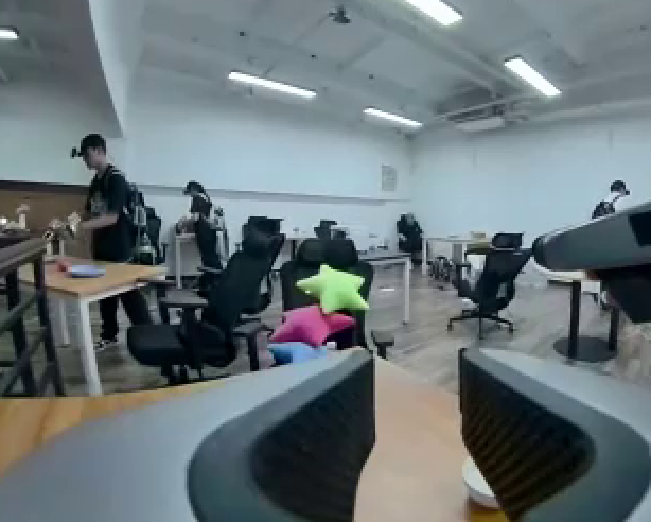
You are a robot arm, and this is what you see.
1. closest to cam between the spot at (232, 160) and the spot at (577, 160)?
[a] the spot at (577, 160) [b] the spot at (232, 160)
[a] the spot at (577, 160)
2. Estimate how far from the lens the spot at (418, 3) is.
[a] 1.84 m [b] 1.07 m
[a] 1.84 m
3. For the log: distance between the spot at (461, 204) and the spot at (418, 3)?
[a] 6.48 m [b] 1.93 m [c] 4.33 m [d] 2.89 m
[c] 4.33 m
